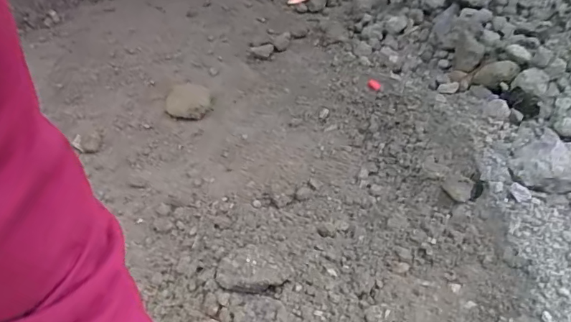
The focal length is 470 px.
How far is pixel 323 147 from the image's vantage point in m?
1.497

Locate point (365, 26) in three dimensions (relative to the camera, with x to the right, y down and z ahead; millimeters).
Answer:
(369, -618, 2170)

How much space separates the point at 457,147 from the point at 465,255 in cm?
35.6

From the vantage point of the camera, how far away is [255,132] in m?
1.586

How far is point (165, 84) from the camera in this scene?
1853mm

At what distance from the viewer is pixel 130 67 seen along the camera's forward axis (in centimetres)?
203.3

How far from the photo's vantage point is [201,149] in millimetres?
1541

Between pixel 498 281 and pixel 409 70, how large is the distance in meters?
0.903

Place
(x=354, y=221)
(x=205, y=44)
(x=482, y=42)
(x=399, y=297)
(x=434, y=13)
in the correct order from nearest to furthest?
(x=399, y=297) < (x=354, y=221) < (x=482, y=42) < (x=434, y=13) < (x=205, y=44)

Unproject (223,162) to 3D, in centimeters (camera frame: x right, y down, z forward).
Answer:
(-19.5, 0.3, 147.8)

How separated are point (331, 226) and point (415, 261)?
21.5cm

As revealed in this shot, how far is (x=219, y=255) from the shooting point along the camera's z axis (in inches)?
42.03

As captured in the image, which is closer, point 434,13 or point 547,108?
point 547,108

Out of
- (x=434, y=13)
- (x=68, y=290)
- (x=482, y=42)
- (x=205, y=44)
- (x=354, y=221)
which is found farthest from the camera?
(x=205, y=44)

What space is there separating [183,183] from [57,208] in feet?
3.910

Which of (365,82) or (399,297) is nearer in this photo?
(399,297)

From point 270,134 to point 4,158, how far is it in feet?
4.595

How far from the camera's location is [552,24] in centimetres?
153.0

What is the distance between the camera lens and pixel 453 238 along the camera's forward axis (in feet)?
3.540

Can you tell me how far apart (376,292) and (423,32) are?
116.8cm

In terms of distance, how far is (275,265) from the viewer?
970 millimetres

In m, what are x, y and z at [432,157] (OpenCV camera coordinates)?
(0.409, -0.009, 1.304)

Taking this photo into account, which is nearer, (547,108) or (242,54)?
(547,108)
